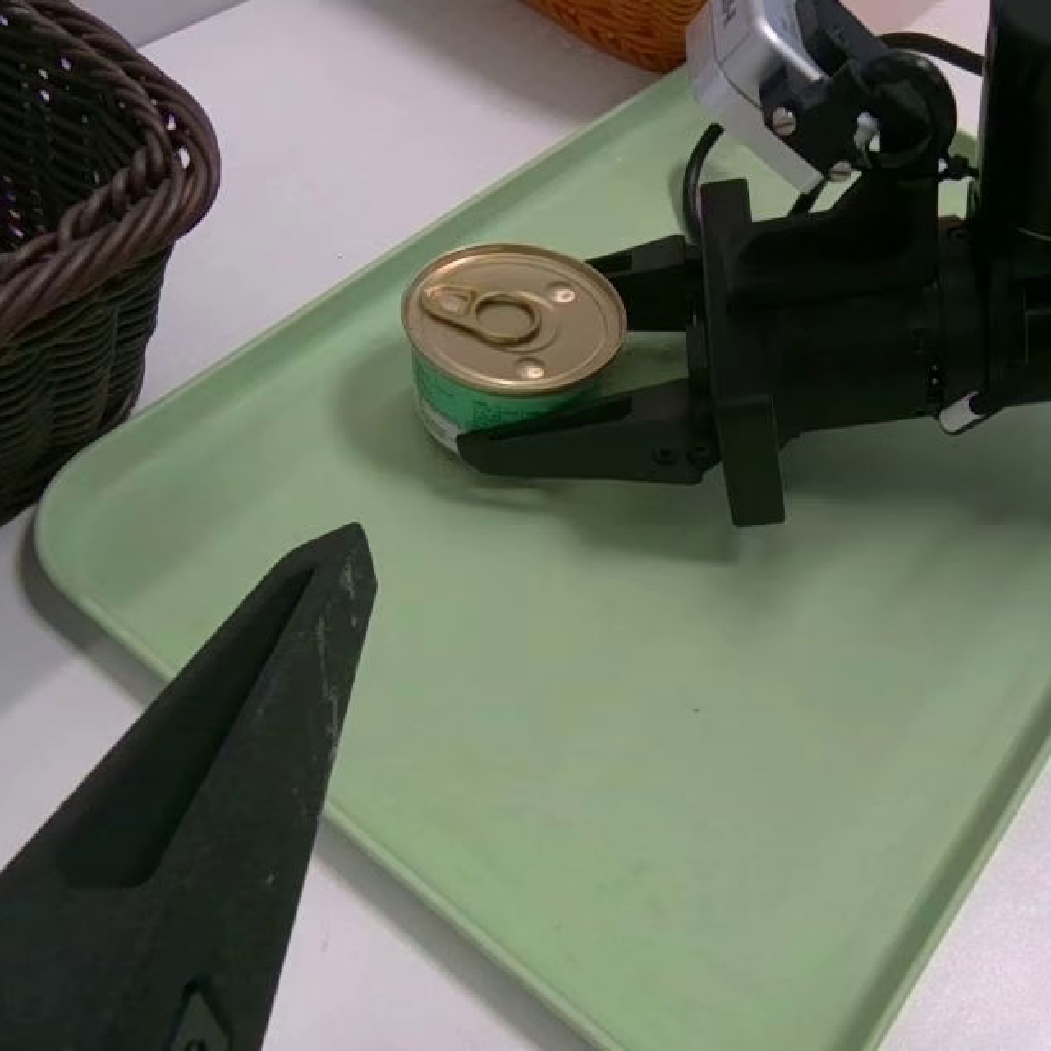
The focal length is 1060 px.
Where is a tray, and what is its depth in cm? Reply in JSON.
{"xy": [705, 725], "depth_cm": 29.8}
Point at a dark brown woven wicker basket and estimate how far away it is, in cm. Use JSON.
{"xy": [55, 248], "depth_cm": 23.0}
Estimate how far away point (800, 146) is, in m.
0.243
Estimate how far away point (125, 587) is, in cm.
29.4
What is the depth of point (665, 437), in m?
0.299
